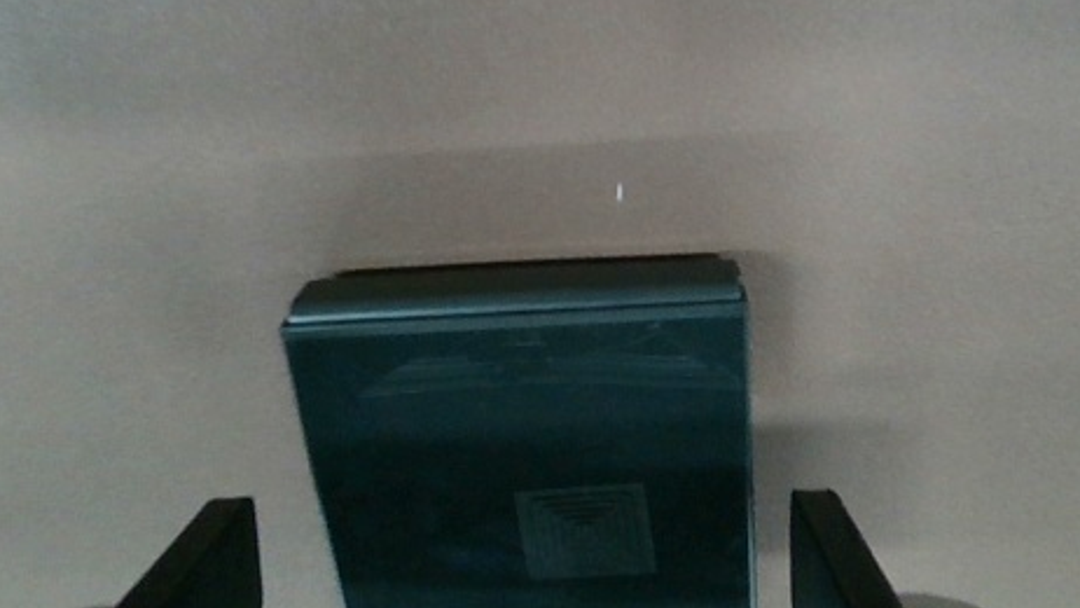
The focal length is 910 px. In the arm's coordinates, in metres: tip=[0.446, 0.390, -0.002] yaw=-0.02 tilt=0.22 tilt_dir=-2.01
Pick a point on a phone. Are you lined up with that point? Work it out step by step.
Phone: at (522, 494)
Where the gripper would land: (525, 510)
Error right in the picture ≈ 0.003 m
Error up in the picture ≈ 0.017 m
Picture right, in the arm's axes = (cos(yaw), sin(yaw)) = (cos(-0.02), sin(-0.02)) = (1.000, -0.020)
Picture up, in the arm's axes = (-sin(yaw), cos(yaw)) = (0.020, 1.000)
Move = error right · picture right + error up · picture up = 0.003 · (1.000, -0.020) + 0.017 · (0.020, 1.000) = (0.003, 0.017) m
Goal = tip + move = (0.446, 0.390) + (0.003, 0.017) = (0.449, 0.407) m
Length of the move = √(0.003² + 0.017²) = 0.017 m
Lined up (within 0.02 m)? 0.017 < 0.02, so yes
